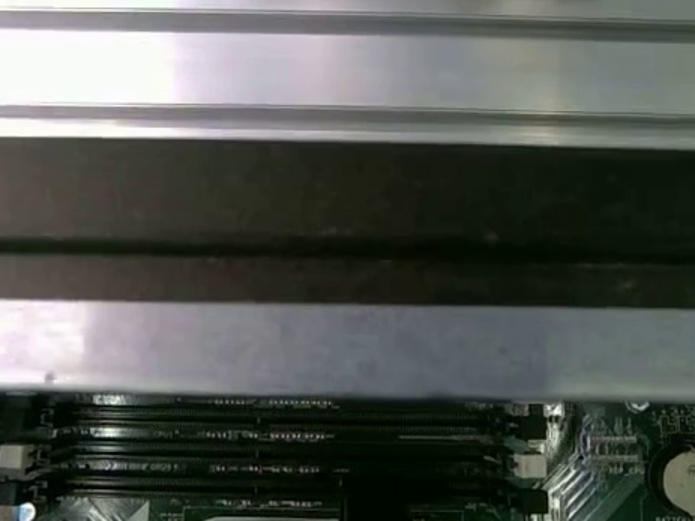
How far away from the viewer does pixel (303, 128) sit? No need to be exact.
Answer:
about 23 centimetres
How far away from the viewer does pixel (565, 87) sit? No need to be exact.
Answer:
about 24 centimetres
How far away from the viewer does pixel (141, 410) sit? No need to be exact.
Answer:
about 18 centimetres
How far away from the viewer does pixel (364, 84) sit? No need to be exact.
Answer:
about 23 centimetres
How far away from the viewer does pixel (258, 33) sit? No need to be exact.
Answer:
about 24 centimetres
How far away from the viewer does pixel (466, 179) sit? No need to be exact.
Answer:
about 4 centimetres
